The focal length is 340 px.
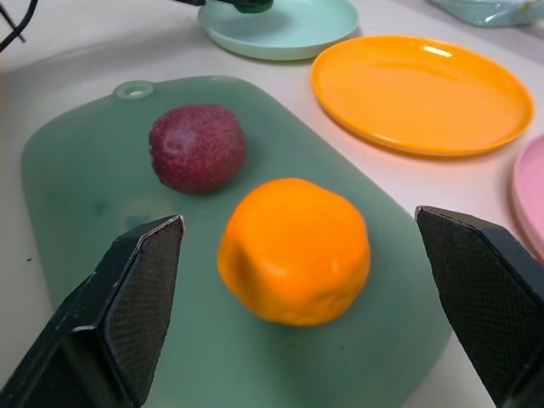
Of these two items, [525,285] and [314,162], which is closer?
[525,285]

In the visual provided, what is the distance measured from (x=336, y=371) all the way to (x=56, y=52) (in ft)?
1.40

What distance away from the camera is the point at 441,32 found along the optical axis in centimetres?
44.1

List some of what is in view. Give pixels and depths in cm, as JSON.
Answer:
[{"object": "smooth orange ball", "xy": [294, 251], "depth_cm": 13.9}]

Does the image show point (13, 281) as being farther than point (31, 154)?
No

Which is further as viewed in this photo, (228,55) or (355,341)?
(228,55)

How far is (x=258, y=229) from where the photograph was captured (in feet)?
0.48

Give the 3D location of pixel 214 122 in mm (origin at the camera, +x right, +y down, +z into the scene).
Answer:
(-32, -49, 206)

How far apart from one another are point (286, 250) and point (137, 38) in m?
0.38

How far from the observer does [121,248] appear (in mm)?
72

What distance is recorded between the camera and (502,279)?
0.214 feet

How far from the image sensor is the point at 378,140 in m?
0.27

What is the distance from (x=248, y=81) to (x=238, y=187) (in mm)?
156

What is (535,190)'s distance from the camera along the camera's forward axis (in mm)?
234

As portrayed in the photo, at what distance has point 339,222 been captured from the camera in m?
0.15

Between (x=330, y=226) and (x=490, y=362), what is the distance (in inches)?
3.26

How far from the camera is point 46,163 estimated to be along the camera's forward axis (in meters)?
0.25

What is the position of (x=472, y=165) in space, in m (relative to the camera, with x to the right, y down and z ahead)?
(0.162, -0.030, 0.263)
